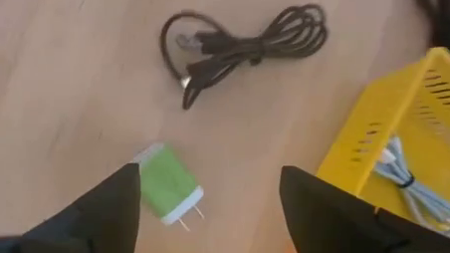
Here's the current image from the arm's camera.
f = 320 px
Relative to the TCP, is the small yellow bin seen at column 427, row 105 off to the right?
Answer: yes
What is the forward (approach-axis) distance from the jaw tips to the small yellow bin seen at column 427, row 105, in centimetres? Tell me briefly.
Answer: Something like 13.8 cm.
